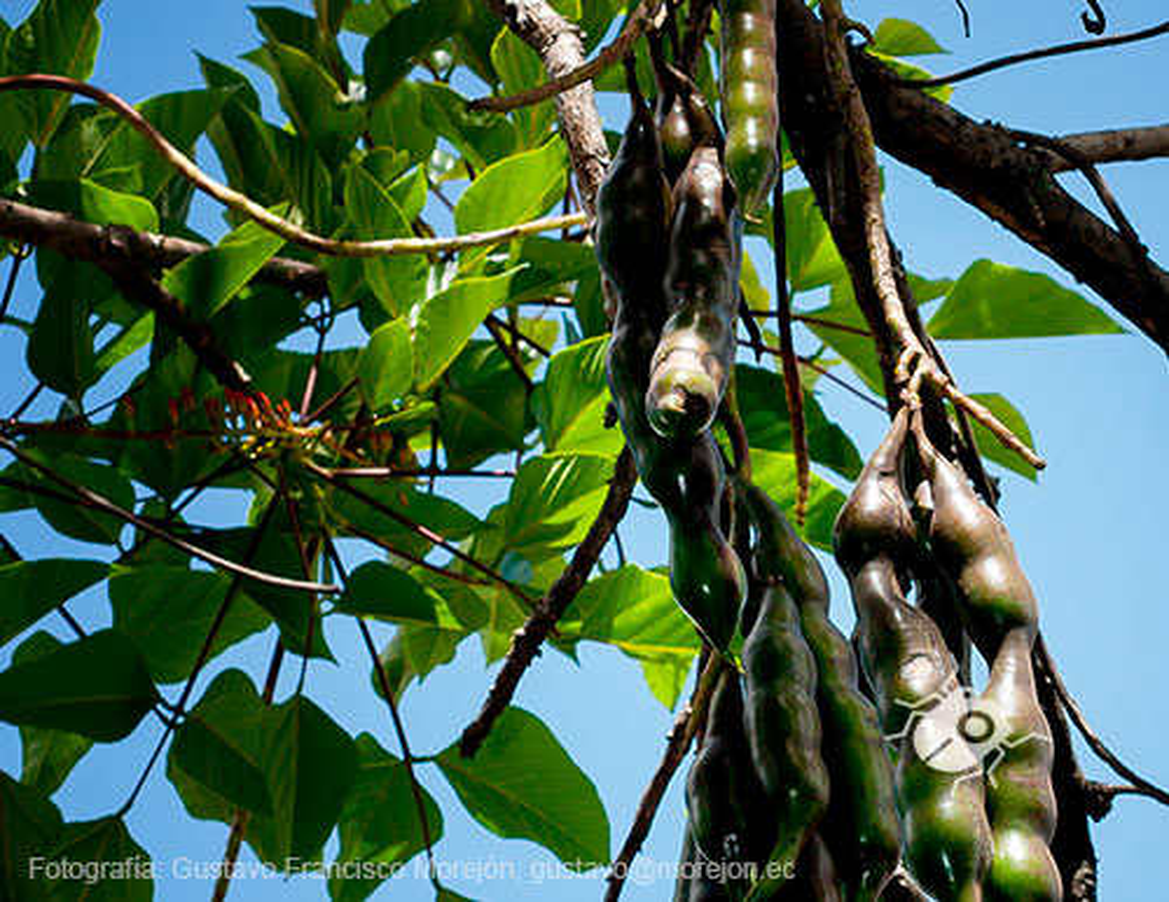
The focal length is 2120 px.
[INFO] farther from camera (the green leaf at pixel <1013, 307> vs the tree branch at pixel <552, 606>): green leaf
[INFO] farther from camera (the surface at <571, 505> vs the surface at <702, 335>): surface at <571, 505>
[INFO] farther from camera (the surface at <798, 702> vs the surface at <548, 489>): surface at <548, 489>
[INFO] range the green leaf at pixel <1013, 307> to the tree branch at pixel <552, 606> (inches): 14.2
